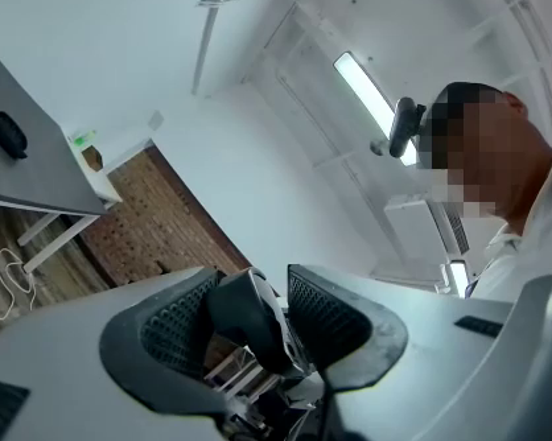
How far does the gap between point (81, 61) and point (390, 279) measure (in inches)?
177.49

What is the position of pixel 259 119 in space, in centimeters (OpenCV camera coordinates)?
(-21.4, -142.6, 255.7)

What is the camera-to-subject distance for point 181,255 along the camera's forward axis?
7.609 feet

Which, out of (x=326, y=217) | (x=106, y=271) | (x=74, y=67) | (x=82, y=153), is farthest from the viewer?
(x=326, y=217)

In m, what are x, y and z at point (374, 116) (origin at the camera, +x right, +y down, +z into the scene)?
(0.917, -0.881, 1.553)

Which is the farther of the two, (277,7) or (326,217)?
(326,217)

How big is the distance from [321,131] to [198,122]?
165.4 centimetres

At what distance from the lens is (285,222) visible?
2787 mm

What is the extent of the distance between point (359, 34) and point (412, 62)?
1.942ft

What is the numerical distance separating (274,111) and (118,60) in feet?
7.33

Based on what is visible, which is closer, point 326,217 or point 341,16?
point 341,16

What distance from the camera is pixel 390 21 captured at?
113.0 cm

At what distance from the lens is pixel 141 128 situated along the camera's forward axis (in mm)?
1822

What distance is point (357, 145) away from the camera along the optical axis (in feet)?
7.82

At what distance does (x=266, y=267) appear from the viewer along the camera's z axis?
2696mm

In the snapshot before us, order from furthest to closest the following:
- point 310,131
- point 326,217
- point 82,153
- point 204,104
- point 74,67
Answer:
point 326,217 > point 310,131 > point 204,104 > point 82,153 > point 74,67

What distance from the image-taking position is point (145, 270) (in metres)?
2.12

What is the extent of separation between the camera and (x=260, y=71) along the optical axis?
2226 millimetres

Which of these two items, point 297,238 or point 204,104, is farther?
point 297,238

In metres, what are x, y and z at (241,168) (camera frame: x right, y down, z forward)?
(-0.448, -0.665, 2.462)

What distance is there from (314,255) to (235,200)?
144.6 centimetres

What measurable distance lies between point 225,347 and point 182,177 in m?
2.31

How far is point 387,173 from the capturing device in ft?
7.90
